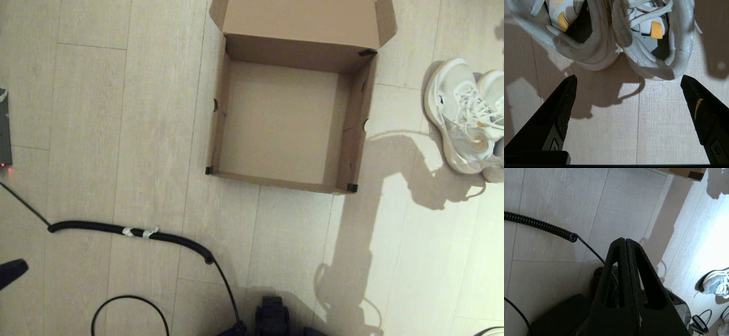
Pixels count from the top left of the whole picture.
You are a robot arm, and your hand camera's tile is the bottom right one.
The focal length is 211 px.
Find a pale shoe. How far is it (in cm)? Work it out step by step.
Location: (723, 284)
Edges: (723, 269), (723, 298)
Apparent size = 298 - 269 = 29 px
Real size ~ 14.1 cm
Depth = focal length * real size / apparent size = 211 * 14.1 / 29 = 102.6 cm
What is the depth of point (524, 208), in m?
0.503
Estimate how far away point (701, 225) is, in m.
0.842
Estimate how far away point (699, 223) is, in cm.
82.9
